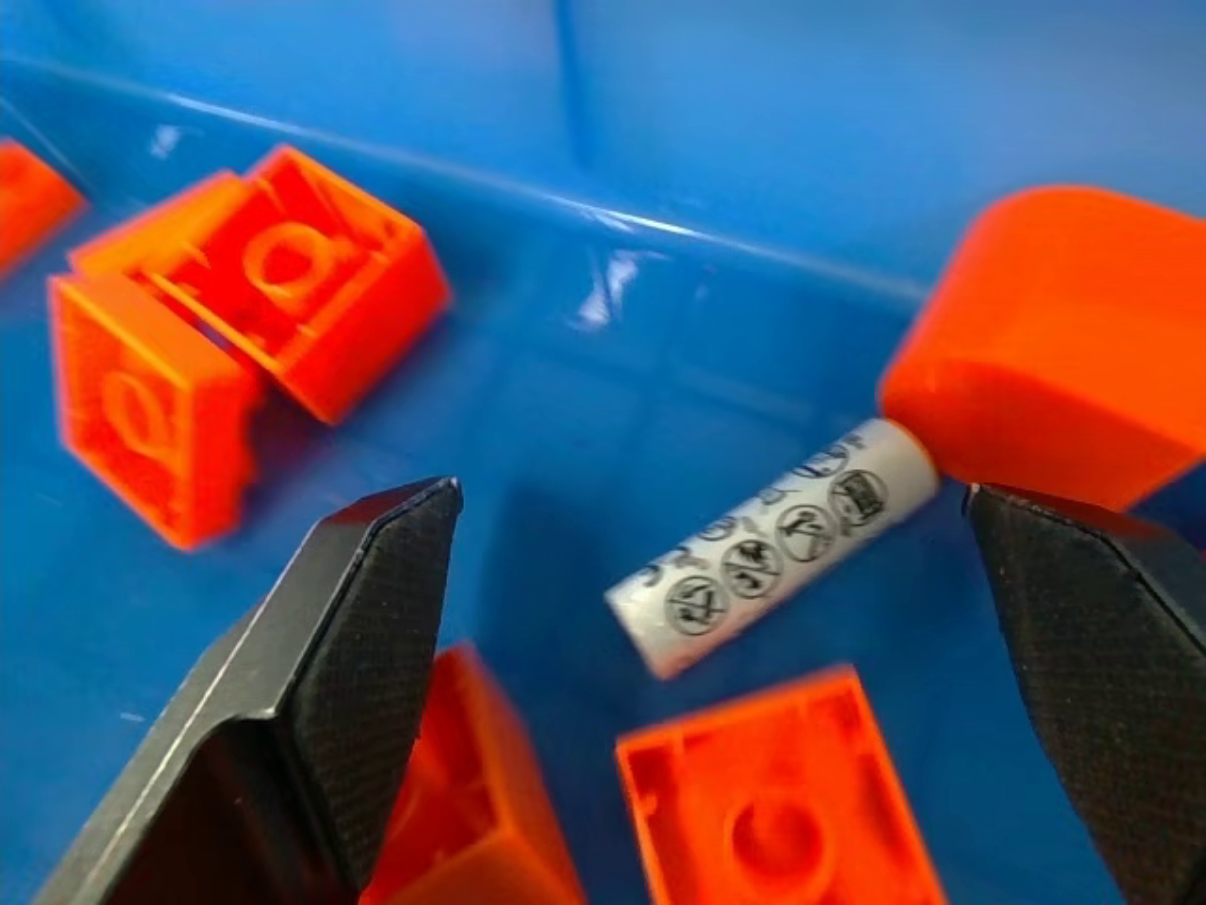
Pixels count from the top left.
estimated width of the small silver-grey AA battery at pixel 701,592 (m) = 0.014
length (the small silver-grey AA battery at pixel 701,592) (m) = 0.048
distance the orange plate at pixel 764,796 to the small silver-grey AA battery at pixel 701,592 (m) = 0.026
